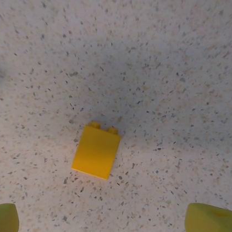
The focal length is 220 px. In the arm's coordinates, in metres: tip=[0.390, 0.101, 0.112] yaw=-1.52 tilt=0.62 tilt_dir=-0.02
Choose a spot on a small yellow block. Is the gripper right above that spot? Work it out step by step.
Small yellow block: at (96, 151)
Going straight down, the gripper lands at: (95, 191)
Error right in the picture ~ 0.001 m
Error up in the picture ~ 0.034 m
Picture right, in the arm's axes = (cos(yaw), sin(yaw)) = (cos(-1.52), sin(-1.52)) = (0.051, -0.999)
Picture up, in the arm's axes = (-sin(yaw), cos(yaw)) = (0.999, 0.051)
Move = error right * picture right + error up * picture up = 0.001 * (0.051, -0.999) + 0.034 * (0.999, 0.051) = (0.034, 0.001) m
Target = tip + move = (0.390, 0.101) + (0.034, 0.001) = (0.424, 0.102) m
Length of the move = sqrt(0.034**2 + 0.001**2) = 0.034 m
Lined up (within 0.02 m)? 0.034 >= 0.02, so no
